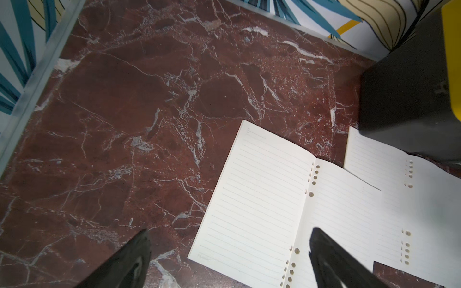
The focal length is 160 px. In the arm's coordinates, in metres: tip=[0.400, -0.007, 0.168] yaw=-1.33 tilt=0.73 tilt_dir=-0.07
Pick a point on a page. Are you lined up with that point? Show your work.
Page: pixel (244, 240)
Going straight down, the gripper lands at: (203, 202)
Gap right in the image: about 0.062 m
Gap up in the image: about -0.053 m
Image right, in the arm's axes = (cos(yaw), sin(yaw)) = (cos(-1.33), sin(-1.33)) = (0.238, -0.971)
Image up, in the arm's axes = (-sin(yaw), cos(yaw)) = (0.971, 0.238)
Move = gap right * image right + gap up * image up = 0.062 * (0.238, -0.971) + (-0.053) * (0.971, 0.238) = (-0.037, -0.073) m
New position = tip + move = (0.400, -0.007) + (-0.037, -0.073) = (0.363, -0.080) m
Distance to move = sqrt((-0.037)^2 + (-0.073)^2) = 0.082 m
Lined up (within 0.02 m)? 0.082 >= 0.02, so no
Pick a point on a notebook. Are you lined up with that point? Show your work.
Notebook: pixel (282, 192)
Going straight down, the gripper lands at: (203, 202)
Gap right in the image: about 0.129 m
Gap up in the image: about 0.011 m
Image right, in the arm's axes = (cos(yaw), sin(yaw)) = (cos(-1.33), sin(-1.33)) = (0.238, -0.971)
Image up, in the arm's axes = (-sin(yaw), cos(yaw)) = (0.971, 0.238)
Move = gap right * image right + gap up * image up = 0.129 * (0.238, -0.971) + 0.011 * (0.971, 0.238) = (0.041, -0.123) m
New position = tip + move = (0.400, -0.007) + (0.041, -0.123) = (0.441, -0.130) m
Distance to move = sqrt(0.041^2 + (-0.123)^2) = 0.130 m
Lined up (within 0.02 m)? 0.130 >= 0.02, so no
